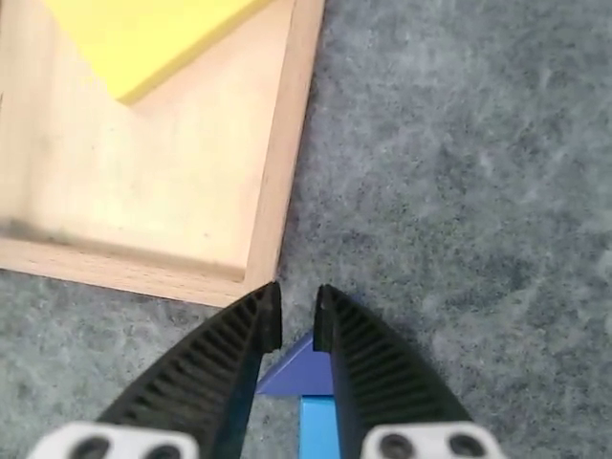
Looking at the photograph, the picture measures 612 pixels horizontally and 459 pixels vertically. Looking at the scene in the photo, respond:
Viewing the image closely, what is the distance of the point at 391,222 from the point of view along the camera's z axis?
156 mm

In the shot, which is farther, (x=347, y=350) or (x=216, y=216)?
(x=216, y=216)

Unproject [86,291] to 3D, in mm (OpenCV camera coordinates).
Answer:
(-78, 24, 157)

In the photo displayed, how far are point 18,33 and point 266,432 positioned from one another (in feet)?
0.55

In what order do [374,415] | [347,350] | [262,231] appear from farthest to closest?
[262,231]
[347,350]
[374,415]

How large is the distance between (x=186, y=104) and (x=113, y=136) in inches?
1.11

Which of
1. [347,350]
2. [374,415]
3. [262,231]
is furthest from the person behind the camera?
[262,231]

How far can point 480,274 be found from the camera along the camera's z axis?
0.513 ft

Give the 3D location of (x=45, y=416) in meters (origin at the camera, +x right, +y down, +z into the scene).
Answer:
(-0.094, 0.071, 0.160)

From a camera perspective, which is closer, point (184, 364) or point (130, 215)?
point (184, 364)

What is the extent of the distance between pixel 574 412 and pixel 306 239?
0.381 feet

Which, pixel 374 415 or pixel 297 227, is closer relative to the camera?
pixel 374 415

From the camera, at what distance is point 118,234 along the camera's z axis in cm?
15.5

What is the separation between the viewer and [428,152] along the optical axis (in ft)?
0.51

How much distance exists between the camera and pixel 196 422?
7.9 cm

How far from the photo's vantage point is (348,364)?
10.1 centimetres

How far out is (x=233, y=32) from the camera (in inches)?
5.92

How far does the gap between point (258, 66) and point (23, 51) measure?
83mm

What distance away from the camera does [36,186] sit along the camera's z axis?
155 millimetres

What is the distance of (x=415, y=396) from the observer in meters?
0.09

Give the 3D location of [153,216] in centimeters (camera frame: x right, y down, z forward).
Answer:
(-5.3, -0.3, 15.4)

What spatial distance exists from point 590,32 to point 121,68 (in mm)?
162

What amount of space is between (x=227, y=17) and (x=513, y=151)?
10.8cm
